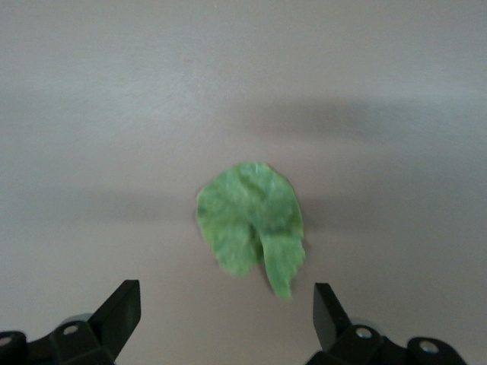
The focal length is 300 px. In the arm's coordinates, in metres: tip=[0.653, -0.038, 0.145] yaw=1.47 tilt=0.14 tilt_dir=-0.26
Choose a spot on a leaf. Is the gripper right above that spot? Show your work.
Leaf: pixel (249, 218)
Spot straight below the gripper: (238, 218)
Error right in the picture: about 0.011 m
Error up in the picture: about 0.000 m
Picture right, in the arm's axes = (cos(yaw), sin(yaw)) = (cos(1.47), sin(1.47)) = (0.101, 0.995)
Picture up, in the arm's axes = (-sin(yaw), cos(yaw)) = (-0.995, 0.101)
Move = error right * picture right + error up * picture up = 0.011 * (0.101, 0.995) + 0.000 * (-0.995, 0.101) = (0.001, 0.011) m
New position = tip + move = (0.653, -0.038) + (0.001, 0.011) = (0.654, -0.027) m
Distance to move = sqrt(0.001^2 + 0.011^2) = 0.011 m
Lined up (within 0.02 m)? 0.011 < 0.02, so yes
